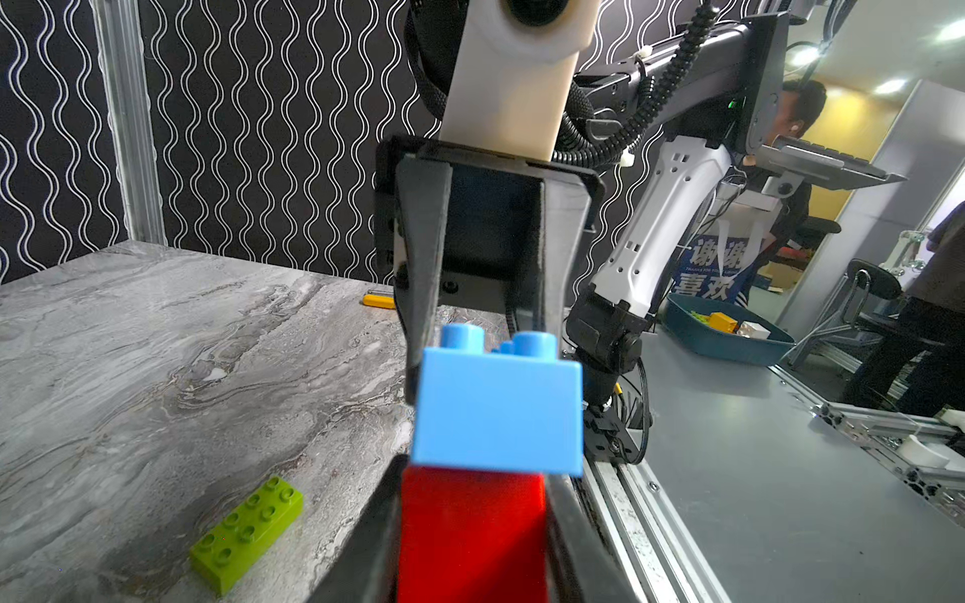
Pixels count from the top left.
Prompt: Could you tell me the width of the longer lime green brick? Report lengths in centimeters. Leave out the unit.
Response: 3.7

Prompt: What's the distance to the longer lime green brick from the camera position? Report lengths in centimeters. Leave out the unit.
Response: 22.9

